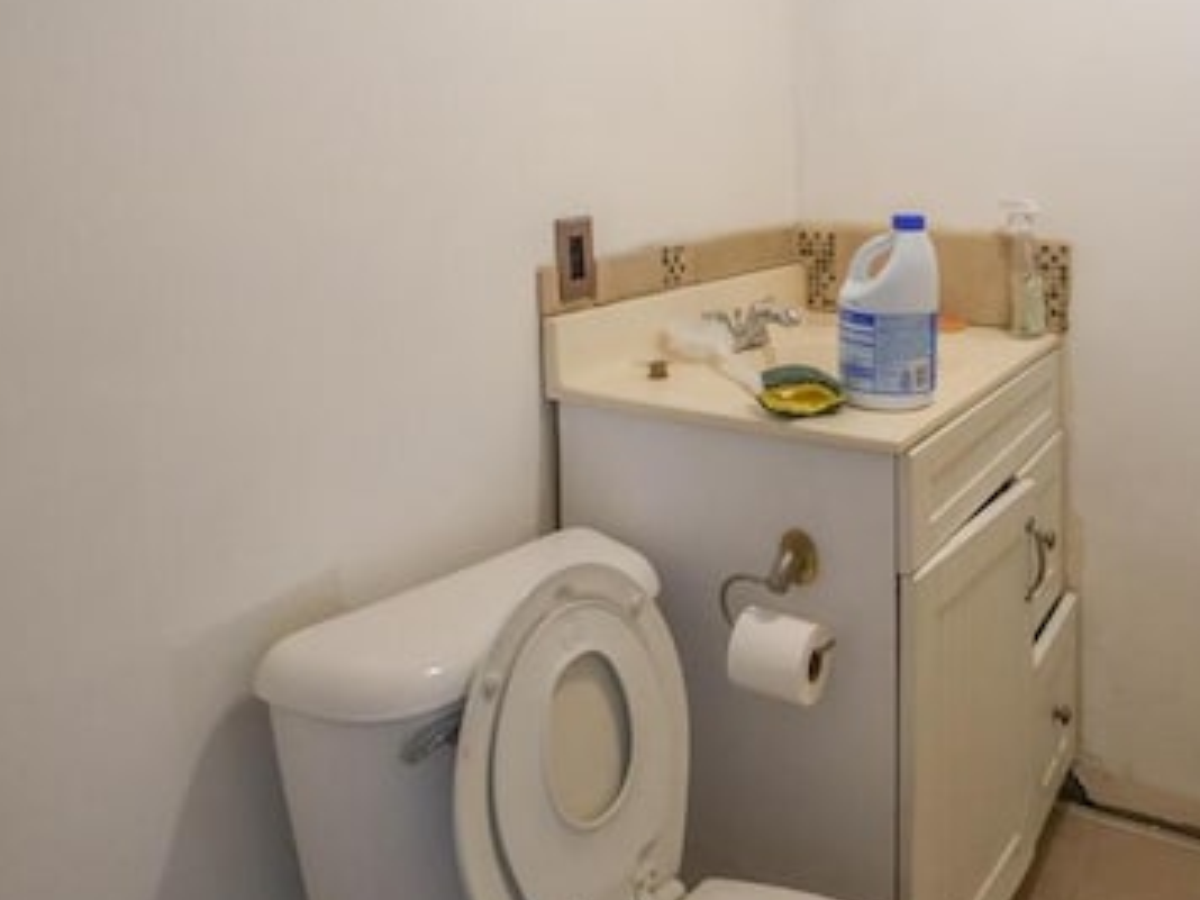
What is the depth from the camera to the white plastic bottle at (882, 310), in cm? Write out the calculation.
Edges: (898, 212), (898, 410)
Actual size parallel to the image plane ≈ 26.0 cm
Size in the image = 410 − 212 = 198 px
Focal length ≈ 1080 px
Depth = focal length × actual size / size in the image = 1080 × 26.0 / 198 = 141.8 cm
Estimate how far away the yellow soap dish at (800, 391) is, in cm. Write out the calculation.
Edges: (756, 393), (843, 393)
Actual size parallel to the image plane ≈ 11.5 cm
Size in the image = 843 − 756 = 87 px
Depth = focal length × actual size / size in the image = 1080 × 11.5 / 87 = 142.8 cm
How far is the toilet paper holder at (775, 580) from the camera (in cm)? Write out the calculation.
Edges: (721, 616), (816, 543)
Actual size parallel to the image plane ≈ 15.5 cm
Size in the image = √((816 − 721)² + (616 − 543)²) = 120 px
Depth = focal length × actual size / size in the image = 1080 × 15.5 / 120 = 139.5 cm
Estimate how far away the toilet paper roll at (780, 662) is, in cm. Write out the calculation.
Edges: (727, 640), (828, 670)
Actual size parallel to the image plane ≈ 12.8 cm
Size in the image = √((828 − 727)² + (670 − 640)²) = 105 px
Depth = focal length × actual size / size in the image = 1080 × 12.8 / 105 = 131.7 cm
